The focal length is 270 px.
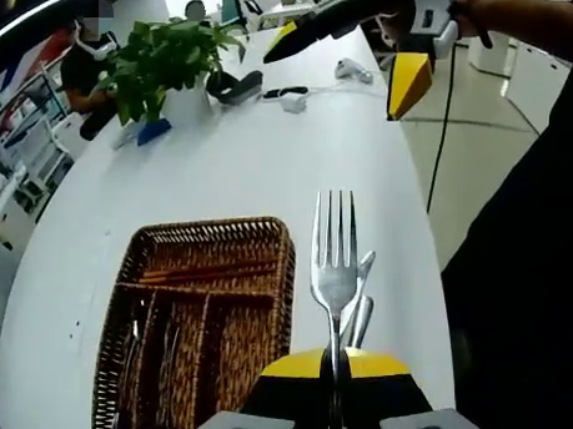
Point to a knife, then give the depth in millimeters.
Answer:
[362,303], 281 millimeters

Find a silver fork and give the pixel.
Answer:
(335,266)

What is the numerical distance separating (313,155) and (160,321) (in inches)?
14.37

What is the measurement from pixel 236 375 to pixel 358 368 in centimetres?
22.6

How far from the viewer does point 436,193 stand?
123.7cm

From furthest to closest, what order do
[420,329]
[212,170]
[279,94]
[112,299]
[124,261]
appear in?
[279,94]
[212,170]
[124,261]
[112,299]
[420,329]

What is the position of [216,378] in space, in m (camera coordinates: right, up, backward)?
(-0.086, -0.183, -0.251)

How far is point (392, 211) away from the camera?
1.161ft

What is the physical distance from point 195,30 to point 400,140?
0.494 metres

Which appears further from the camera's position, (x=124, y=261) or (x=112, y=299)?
(x=124, y=261)

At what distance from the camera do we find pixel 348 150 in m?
0.456

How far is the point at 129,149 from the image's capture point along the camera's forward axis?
69.7cm

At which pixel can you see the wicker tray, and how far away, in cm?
(271,243), 35.1 cm

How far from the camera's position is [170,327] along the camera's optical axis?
30.3 cm

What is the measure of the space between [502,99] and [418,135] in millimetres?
1387

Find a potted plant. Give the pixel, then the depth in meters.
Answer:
(162, 56), 0.464 meters

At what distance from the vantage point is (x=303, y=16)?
0.660ft

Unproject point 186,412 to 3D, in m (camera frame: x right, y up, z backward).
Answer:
(-0.129, -0.226, -0.230)

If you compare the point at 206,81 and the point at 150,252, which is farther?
the point at 206,81

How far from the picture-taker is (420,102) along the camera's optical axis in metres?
1.814

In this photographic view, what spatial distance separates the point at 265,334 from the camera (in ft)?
0.908
